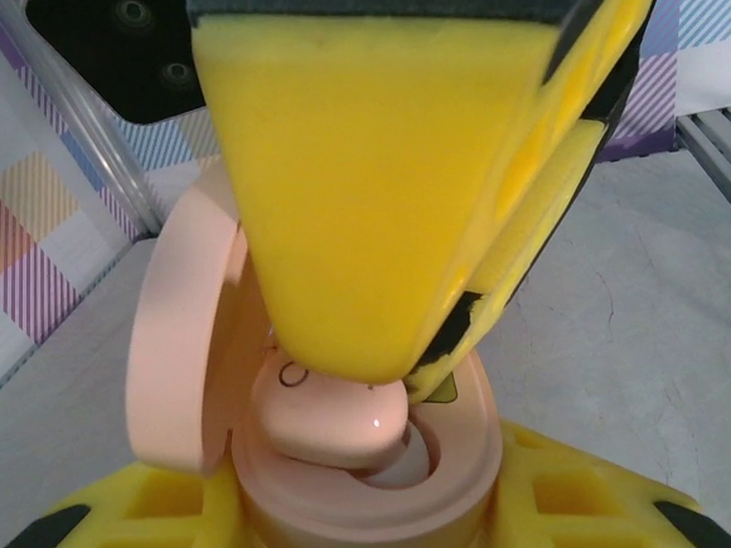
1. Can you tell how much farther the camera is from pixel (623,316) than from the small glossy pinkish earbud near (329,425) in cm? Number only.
29.1
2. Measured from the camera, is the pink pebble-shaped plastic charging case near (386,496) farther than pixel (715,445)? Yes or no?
no
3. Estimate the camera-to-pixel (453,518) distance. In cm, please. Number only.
5.9
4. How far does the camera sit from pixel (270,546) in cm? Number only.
6.4
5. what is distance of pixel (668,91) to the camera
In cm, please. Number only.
54.3
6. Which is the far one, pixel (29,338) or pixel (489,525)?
pixel (29,338)
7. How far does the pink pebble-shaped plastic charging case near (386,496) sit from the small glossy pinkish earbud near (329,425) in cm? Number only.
1.1
